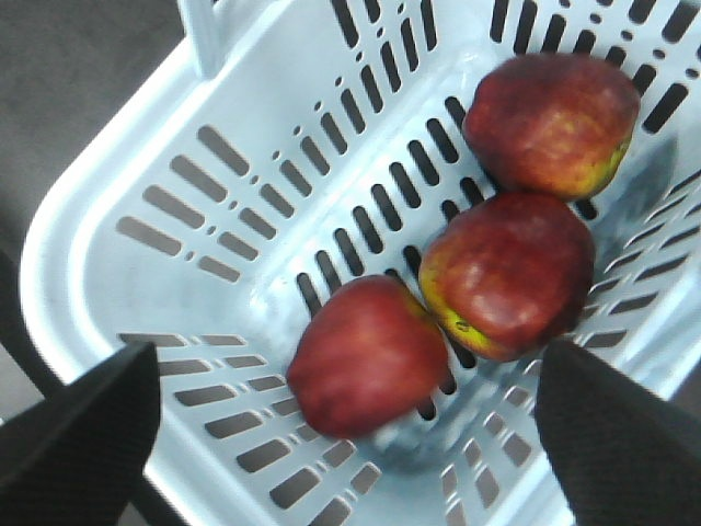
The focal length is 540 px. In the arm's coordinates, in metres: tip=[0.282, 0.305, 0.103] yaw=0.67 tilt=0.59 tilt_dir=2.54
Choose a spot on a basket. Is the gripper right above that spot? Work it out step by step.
Basket: pixel (290, 159)
Spot straight below the gripper: (402, 366)
Gap right in the picture ≈ -0.058 m
Gap up in the picture ≈ 0.104 m
Picture right, in the arm's axes = (cos(yaw), sin(yaw)) = (cos(0.67), sin(0.67)) = (0.784, 0.621)
Picture up, in the arm's axes = (-sin(yaw), cos(yaw)) = (-0.621, 0.784)
Move = gap right × picture right + gap up × picture up = -0.058 × (0.784, 0.621) + 0.104 × (-0.621, 0.784) = (-0.110, 0.046) m
Goal = tip + move = (0.282, 0.305) + (-0.110, 0.046) = (0.172, 0.351) m
Distance to move = √((-0.110)² + 0.046²) = 0.119 m
Lined up (within 0.02 m)? 0.119 ≥ 0.02, so no
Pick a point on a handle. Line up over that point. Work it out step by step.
Handle: pixel (205, 26)
Spot straight below the gripper: (402, 366)
Gap right in the picture ≈ -0.061 m
Gap up in the picture ≈ 0.116 m
Picture right, in the arm's axes = (cos(yaw), sin(yaw)) = (cos(0.67), sin(0.67)) = (0.784, 0.621)
Picture up, in the arm's axes = (-sin(yaw), cos(yaw)) = (-0.621, 0.784)
Move = gap right × picture right + gap up × picture up = -0.061 × (0.784, 0.621) + 0.116 × (-0.621, 0.784) = (-0.120, 0.053) m
Goal = tip + move = (0.282, 0.305) + (-0.120, 0.053) = (0.162, 0.358) m
Distance to move = √((-0.120)² + 0.053²) = 0.131 m
Lined up already (within 0.02 m)? 0.131 ≥ 0.02, so no
